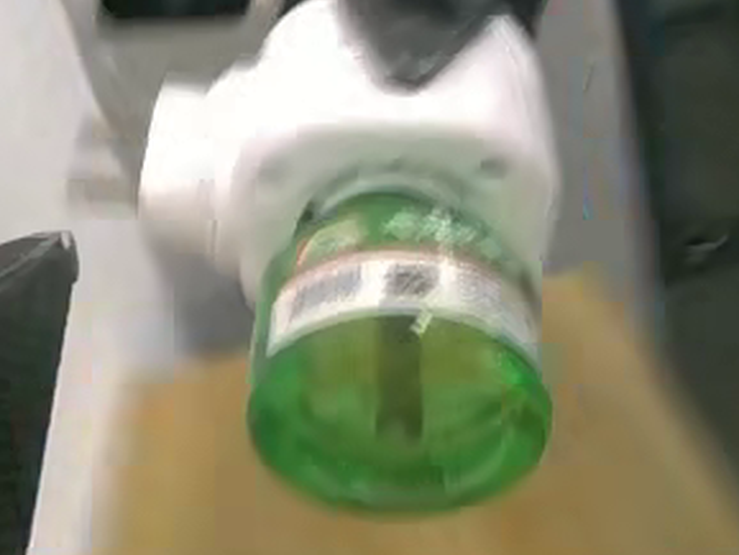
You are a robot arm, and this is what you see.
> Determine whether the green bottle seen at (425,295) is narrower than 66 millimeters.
yes
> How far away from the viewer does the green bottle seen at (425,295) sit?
13 centimeters
